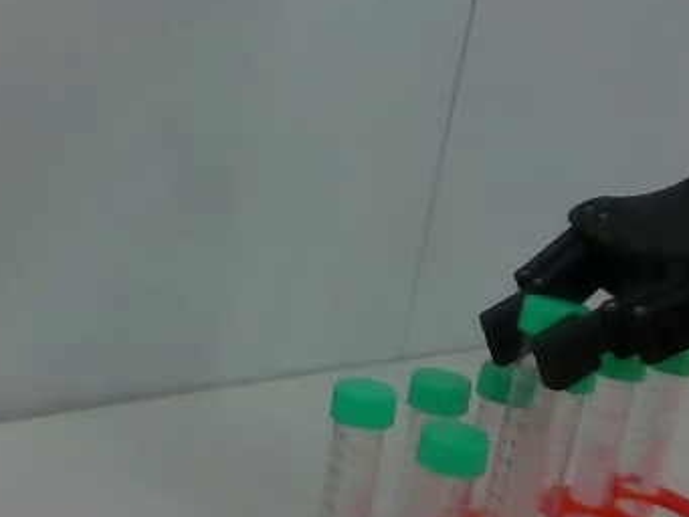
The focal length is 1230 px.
### Judging from the image, how far is the spot at column 411, row 277 from the spot at column 132, row 251?
(A) 36.3 cm
(B) 22.7 cm
(B) 22.7 cm

### Estimate how far from the lens the spot at column 132, row 251 is.
(A) 105.6 cm
(B) 62.6 cm
(B) 62.6 cm

### Estimate how far the spot at column 279, row 198 lies from the spot at column 37, row 172 in the physical scene.
(A) 3.3 cm
(B) 5.6 cm
(C) 16.1 cm
(D) 9.5 cm
(C) 16.1 cm

### From the camera, how far is the spot at column 279, row 198?
(A) 69.0 cm
(B) 33.9 cm
(C) 16.7 cm
(A) 69.0 cm

### What's the distance to the spot at column 37, row 172 from the camera position?
(A) 146.7 cm
(B) 57.1 cm
(C) 235.2 cm
(D) 91.5 cm
(B) 57.1 cm

### In this picture, how far from the camera is the spot at column 556, row 455?
(A) 48.1 cm
(B) 157.4 cm
(C) 26.6 cm
(D) 87.0 cm
(A) 48.1 cm

